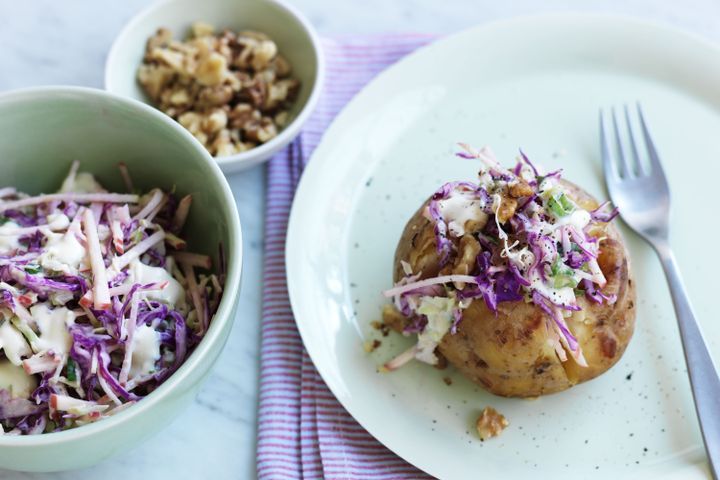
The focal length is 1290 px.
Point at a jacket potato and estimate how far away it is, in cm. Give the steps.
Position in the image: (519, 322)
Endpoints: (395, 266), (631, 336)
Apparent size = sqrt((631 - 395)**2 + (336 - 266)**2) = 246 px
Physical size ~ 9.7 cm
Distance = focal length * physical size / apparent size = 1290 * 9.7 / 246 = 50.9 cm
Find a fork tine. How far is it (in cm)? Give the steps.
Position in the image: (607, 154)
Endpoints: (600, 109), (609, 183)
Apparent size = sqrt((609 - 600)**2 + (183 - 109)**2) = 75 px
Physical size ~ 3.3 cm
Distance = focal length * physical size / apparent size = 1290 * 3.3 / 75 = 56.8 cm
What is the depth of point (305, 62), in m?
0.595
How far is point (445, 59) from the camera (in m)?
0.597
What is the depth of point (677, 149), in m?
0.581
